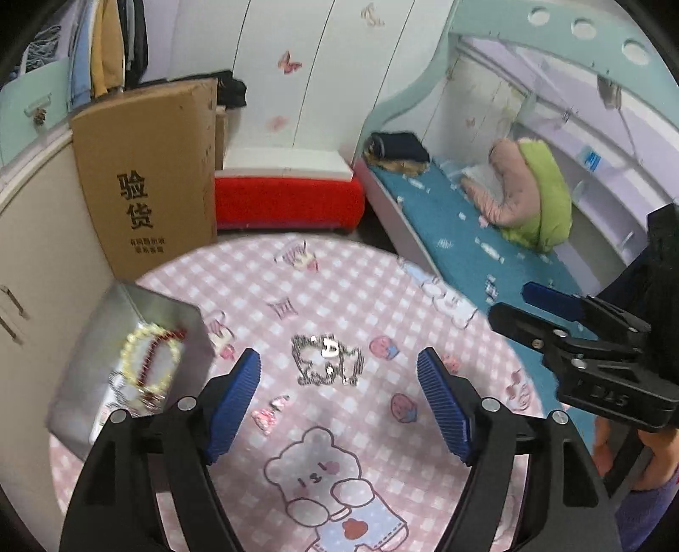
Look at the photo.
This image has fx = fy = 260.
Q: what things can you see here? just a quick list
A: table, chain, metal tin, beads, cardboard box, bed, clothes, gripper
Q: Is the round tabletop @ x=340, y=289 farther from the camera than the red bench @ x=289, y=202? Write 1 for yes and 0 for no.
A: 0
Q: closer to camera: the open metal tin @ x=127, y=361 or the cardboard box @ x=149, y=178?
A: The open metal tin.
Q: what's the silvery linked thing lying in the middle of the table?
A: a metal chain
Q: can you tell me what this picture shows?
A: a gripper is held over a round table with a pink checked cover in a bedroom, with a silvery chain in the middle and a metal tin of beaded jewelry to the left.
